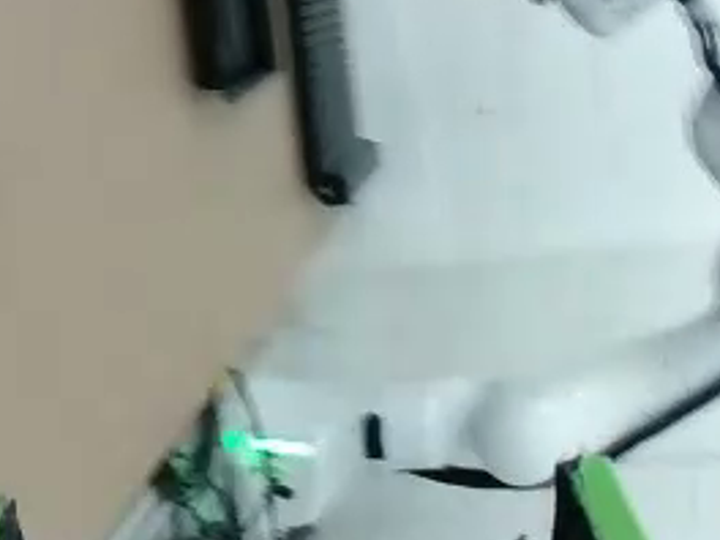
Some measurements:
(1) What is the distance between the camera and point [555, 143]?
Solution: 6.8 ft
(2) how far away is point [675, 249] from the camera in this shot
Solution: 6.8 ft
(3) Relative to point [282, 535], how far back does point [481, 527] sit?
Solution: 3.9 ft
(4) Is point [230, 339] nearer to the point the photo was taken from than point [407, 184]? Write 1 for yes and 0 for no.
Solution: 1
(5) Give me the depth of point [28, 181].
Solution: 1.6 ft
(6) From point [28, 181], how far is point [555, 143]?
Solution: 5.6 ft
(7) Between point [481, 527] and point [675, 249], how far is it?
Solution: 2.8 ft
